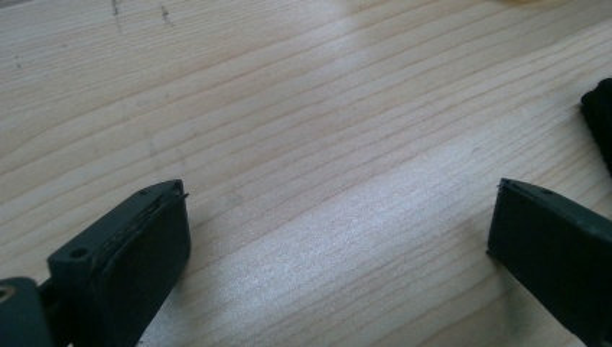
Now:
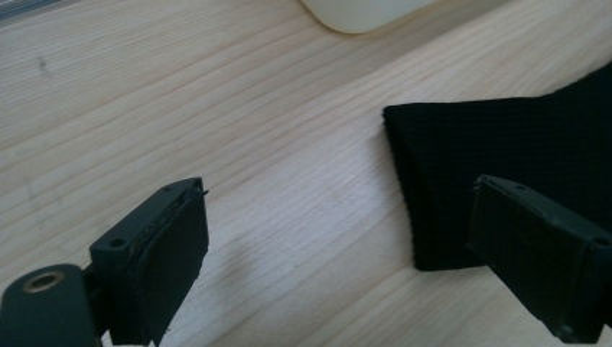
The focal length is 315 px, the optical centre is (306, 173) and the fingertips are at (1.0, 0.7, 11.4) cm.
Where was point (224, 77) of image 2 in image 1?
[369, 39]
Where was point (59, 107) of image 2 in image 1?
[183, 58]
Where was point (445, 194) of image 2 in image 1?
out of view
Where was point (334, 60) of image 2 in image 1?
[500, 29]
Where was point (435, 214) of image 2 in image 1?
out of view
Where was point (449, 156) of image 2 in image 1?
out of view
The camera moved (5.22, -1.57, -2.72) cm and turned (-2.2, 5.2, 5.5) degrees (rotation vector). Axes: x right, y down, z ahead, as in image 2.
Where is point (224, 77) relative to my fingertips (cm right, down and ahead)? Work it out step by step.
Same point in image 1: (369, 39)
Lens distortion: small
Corrected for the turn = (369, 39) rotated by (2.2, -5.2, -5.5) degrees = (327, 22)
Parallax in x = 327 - 224 = 103 px
Pixels from centre = 327 - 306 = 21 px
Depth = (focal length × move right - pixels from centre × move ahead) / parallax = (315 × 5.22 - 21 × (-2.72)) / 103 = (1644.3 - (-57.12)) / 103 = 1701.42 / 103 = 16.5 cm
Right of the camera = (x - centre x) × depth / focal length = (224 - 306) × 16.5 / 315 = -4.3 cm
Down from the camera = (y - centre y) × depth / focal length = (77 - 173) × 16.5 / 315 = -5.0 cm
Offset = (right, down, depth) - fingertips = (-4.3, -5.0, 16.5) - (1.0, 0.7, 11.4) = (-5.3, -5.7, 5.1) cm
Between the fingers? no
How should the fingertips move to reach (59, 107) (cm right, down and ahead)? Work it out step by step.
Same point in image 1: (183, 58)
Lens distortion: small
Corrected for the turn = (183, 58) rotated by (2.2, -5.2, -5.5) degrees = (135, 53)
Parallax in x = 135 - 59 = 76 px
Pixels from centre = 135 - 306 = -171 px
Depth = (focal length × move right - pixels from centre × move ahead) / parallax = (315 × 5.22 - (-171) × (-2.72)) / 76 = (1644.3 - 465.12) / 76 = 1179.18 / 76 = 15.5 cm
Right of the camera ≈ -12.3 cm
Down from the camera ≈ -3.3 cm
Offset = (right, down, depth) - fingertips = (-12.3, -3.3, 15.5) - (1.0, 0.7, 11.4) = (-13.3, -4.0, 4.1) cm
Between the fingers? no
